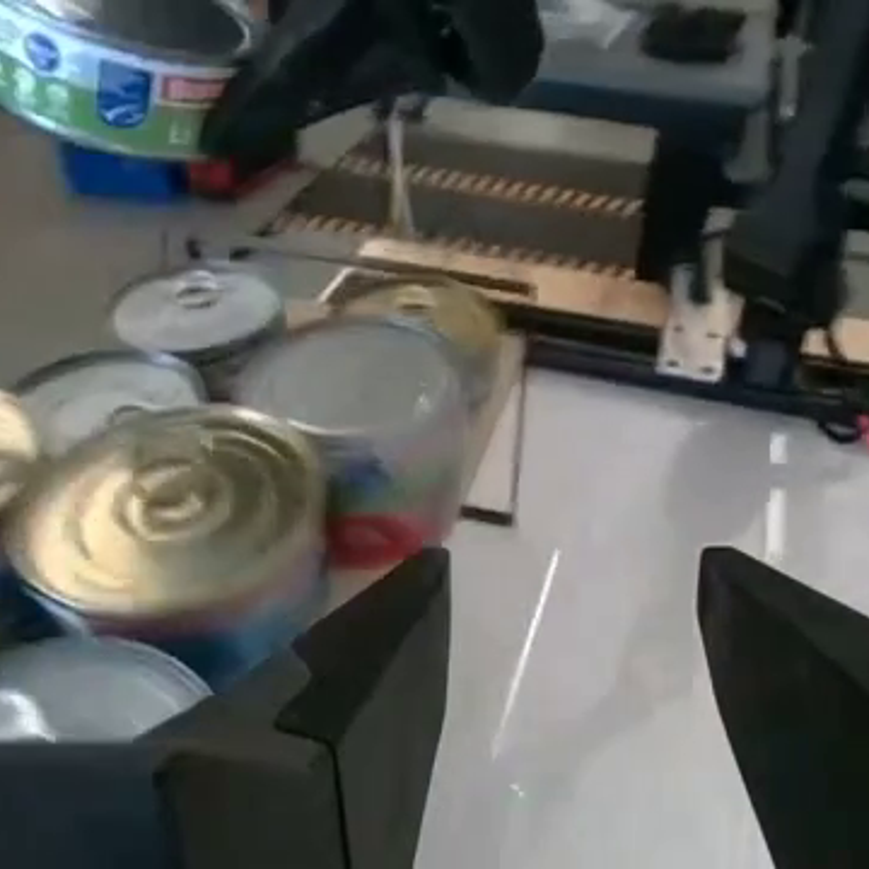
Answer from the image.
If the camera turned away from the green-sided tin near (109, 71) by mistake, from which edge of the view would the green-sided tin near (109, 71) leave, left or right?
left

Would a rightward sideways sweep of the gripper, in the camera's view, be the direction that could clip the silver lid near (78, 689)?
no

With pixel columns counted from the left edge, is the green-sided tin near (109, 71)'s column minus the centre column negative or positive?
negative

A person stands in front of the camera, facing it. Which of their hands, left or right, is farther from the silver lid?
left

